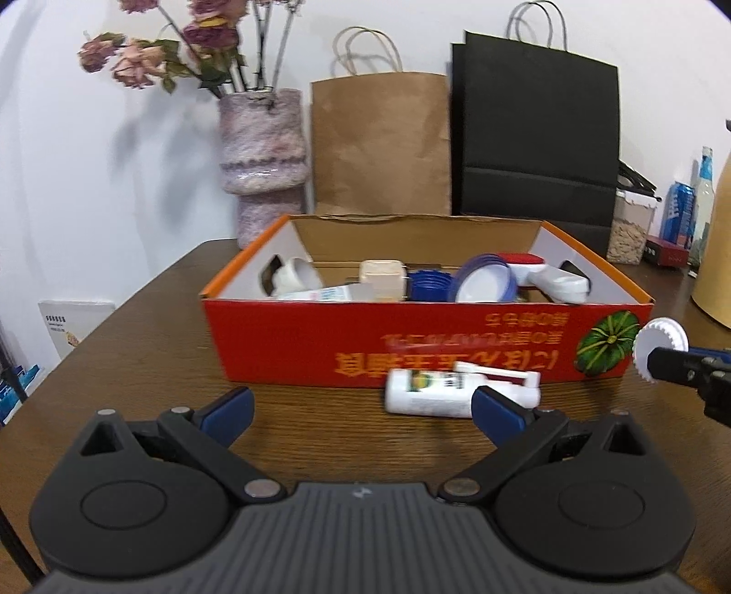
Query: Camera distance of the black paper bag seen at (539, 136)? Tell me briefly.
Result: Depth: 0.377 m.
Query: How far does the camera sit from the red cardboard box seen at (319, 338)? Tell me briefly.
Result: Maybe 0.208 m.
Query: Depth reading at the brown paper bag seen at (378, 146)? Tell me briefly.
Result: Roughly 0.446 m.
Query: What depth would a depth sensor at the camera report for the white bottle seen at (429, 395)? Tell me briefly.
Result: Roughly 0.191 m.
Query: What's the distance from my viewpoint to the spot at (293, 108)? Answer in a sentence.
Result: Its depth is about 0.407 m.
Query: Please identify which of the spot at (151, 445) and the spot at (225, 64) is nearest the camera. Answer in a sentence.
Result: It's the spot at (151, 445).
